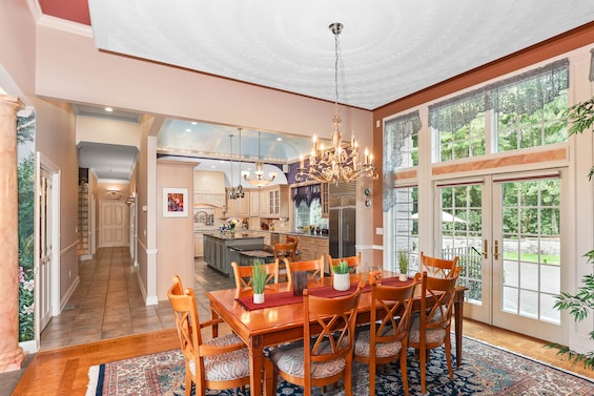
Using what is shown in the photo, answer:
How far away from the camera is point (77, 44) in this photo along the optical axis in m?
3.49

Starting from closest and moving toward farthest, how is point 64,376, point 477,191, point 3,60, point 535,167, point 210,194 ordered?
1. point 3,60
2. point 64,376
3. point 535,167
4. point 477,191
5. point 210,194

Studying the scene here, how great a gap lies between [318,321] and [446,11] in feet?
9.27

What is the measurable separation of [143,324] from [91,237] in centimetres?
835

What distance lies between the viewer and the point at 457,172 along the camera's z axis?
4.22m

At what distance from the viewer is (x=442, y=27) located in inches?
120

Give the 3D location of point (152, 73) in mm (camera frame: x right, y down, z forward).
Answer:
(-1675, -1460, 3841)

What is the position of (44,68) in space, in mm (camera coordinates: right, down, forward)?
(-2542, -1306, 3370)

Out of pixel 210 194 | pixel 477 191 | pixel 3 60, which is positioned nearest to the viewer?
pixel 3 60

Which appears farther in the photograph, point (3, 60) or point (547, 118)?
point (547, 118)

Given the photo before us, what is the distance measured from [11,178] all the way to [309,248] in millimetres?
5779

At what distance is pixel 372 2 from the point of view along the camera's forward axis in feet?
8.84

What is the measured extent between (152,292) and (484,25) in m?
5.40

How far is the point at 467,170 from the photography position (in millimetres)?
4108

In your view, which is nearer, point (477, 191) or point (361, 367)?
point (361, 367)

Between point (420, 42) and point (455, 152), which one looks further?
point (455, 152)

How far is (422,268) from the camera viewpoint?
14.4ft

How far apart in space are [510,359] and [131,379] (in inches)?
138

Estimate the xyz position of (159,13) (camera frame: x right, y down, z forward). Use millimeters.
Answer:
(-1199, -1618, 2880)

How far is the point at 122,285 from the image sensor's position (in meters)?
6.53

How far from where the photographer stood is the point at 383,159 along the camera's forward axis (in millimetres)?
5375

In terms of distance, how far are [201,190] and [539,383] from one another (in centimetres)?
963

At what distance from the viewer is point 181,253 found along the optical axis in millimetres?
5377
